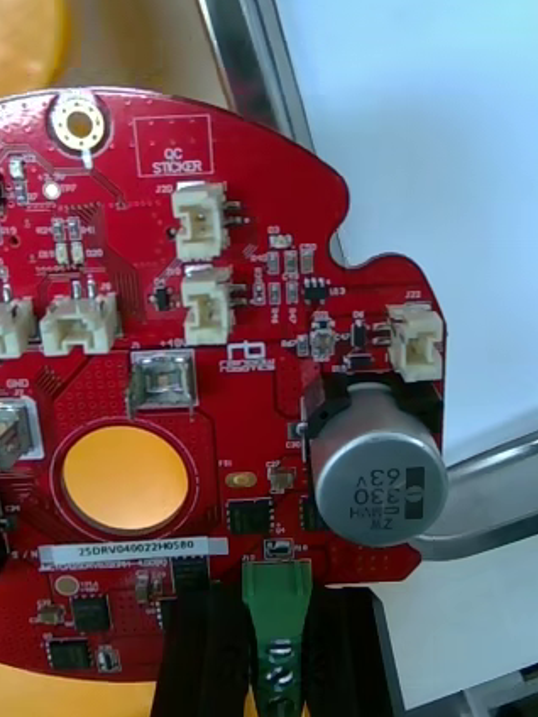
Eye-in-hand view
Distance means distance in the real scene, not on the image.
The estimated distance from the spot at pixel column 425, row 252 to the spot at pixel column 54, row 43 is 5.5 inches.
Out of the spot at pixel column 54, row 43 and the metal tray seen at column 227, row 26, the one further from the camera is the metal tray seen at column 227, row 26.
Going straight from the spot at pixel column 523, row 504 to the metal tray seen at column 227, row 26 covers 7.6 inches.
